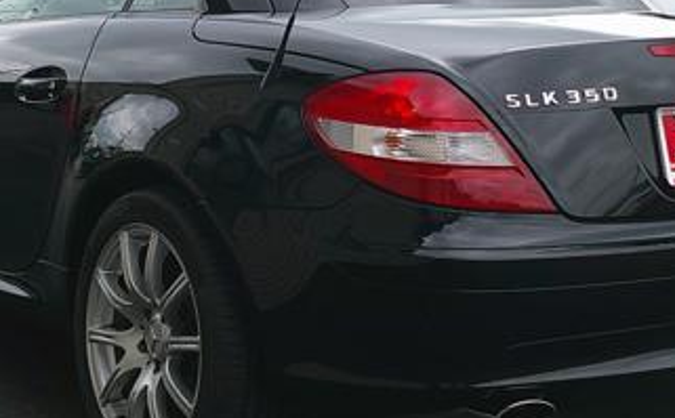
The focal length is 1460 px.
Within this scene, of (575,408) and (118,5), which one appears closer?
(575,408)

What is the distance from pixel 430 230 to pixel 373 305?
0.19 m

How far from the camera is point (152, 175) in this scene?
11.2 feet

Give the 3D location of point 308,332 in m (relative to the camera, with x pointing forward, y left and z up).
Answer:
(3.04, 0.06, -0.26)

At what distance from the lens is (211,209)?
10.5 ft

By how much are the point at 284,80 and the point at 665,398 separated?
1086 millimetres

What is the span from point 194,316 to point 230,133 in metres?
0.45

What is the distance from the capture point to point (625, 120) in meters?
3.12

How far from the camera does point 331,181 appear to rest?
9.87 feet

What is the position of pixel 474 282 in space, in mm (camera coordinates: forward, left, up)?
(2892, -269, -144)

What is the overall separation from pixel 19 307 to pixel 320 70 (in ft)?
4.31

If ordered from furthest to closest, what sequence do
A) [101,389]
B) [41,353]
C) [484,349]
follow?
[41,353]
[101,389]
[484,349]

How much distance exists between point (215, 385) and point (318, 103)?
66 centimetres

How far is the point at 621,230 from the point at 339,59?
0.69 meters

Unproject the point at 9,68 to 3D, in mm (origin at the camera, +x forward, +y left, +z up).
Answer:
(4019, 911, 391)

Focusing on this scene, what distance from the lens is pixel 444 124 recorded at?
2982mm

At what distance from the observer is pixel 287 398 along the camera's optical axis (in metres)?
3.19

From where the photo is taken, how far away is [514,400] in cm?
300

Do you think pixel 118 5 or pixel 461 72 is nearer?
pixel 461 72

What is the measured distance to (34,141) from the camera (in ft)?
12.6

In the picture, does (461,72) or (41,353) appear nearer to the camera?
(461,72)

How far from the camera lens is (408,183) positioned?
2.95m

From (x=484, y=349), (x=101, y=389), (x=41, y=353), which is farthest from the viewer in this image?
(x=41, y=353)
